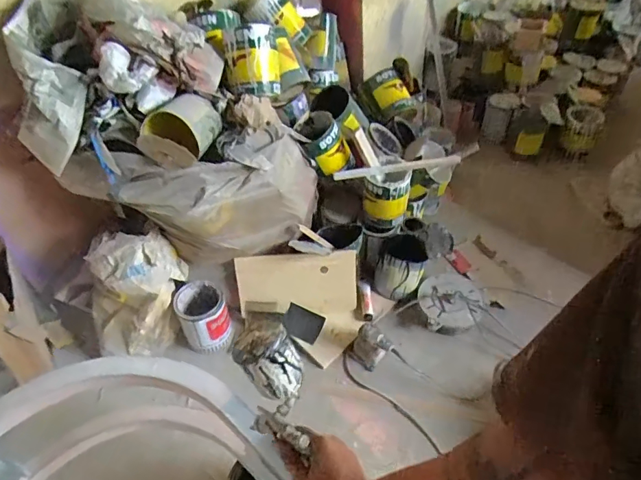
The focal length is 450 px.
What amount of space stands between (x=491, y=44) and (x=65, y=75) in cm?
189.3

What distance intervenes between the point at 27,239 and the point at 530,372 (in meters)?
1.58

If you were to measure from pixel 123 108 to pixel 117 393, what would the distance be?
2.487ft

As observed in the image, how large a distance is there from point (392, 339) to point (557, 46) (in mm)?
1910

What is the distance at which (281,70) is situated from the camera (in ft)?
4.62

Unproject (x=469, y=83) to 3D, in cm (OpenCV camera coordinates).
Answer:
(74.5, -78.3, 226.9)

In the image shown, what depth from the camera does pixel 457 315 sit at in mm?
1554

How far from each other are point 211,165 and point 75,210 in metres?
0.54

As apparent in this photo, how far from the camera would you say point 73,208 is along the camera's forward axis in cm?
145.2

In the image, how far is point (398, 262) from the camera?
1.55 meters

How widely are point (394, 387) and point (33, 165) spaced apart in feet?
4.23

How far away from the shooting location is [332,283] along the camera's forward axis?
5.176ft

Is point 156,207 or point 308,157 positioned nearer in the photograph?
point 156,207

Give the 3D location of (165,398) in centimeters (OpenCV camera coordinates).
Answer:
(-40.4, 41.3, 118.1)

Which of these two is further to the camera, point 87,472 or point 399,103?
point 399,103

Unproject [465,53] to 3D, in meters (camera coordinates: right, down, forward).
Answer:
(0.719, -0.923, 2.250)

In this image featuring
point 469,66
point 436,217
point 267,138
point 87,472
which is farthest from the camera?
point 469,66

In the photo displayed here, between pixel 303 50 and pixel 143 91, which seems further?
pixel 303 50

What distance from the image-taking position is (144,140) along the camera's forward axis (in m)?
1.15

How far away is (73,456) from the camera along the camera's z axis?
1130mm

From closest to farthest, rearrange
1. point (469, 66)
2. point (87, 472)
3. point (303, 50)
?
point (87, 472)
point (303, 50)
point (469, 66)

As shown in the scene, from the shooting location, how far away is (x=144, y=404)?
117.3cm

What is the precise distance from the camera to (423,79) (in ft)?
7.07
